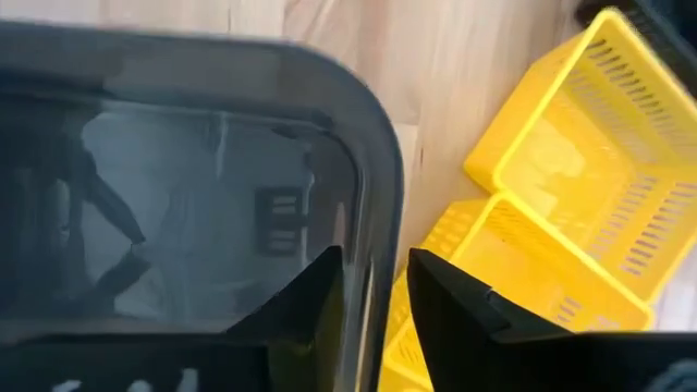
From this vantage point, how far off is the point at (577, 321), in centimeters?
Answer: around 27 centimeters
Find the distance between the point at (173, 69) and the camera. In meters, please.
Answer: around 0.19 meters
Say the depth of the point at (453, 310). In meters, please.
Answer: around 0.07 meters
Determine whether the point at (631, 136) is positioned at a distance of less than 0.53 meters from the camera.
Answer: yes
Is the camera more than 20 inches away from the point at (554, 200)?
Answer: no
